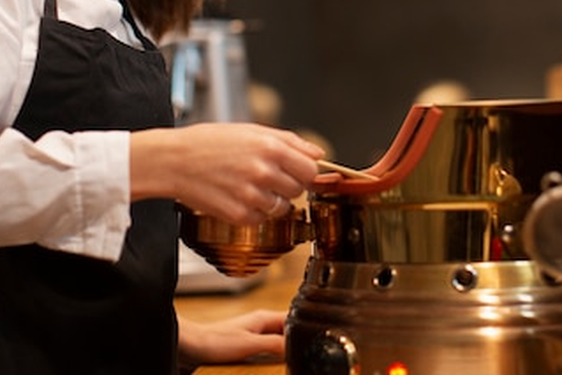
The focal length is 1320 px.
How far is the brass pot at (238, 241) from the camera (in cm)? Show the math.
Opposite edges: (180, 236), (313, 236)
True size ≈ 13.3 cm
Size in the image = 313 - 180 = 133 px
Depth = focal length * true size / size in the image = 1320 * 13.3 / 133 = 132.0 cm
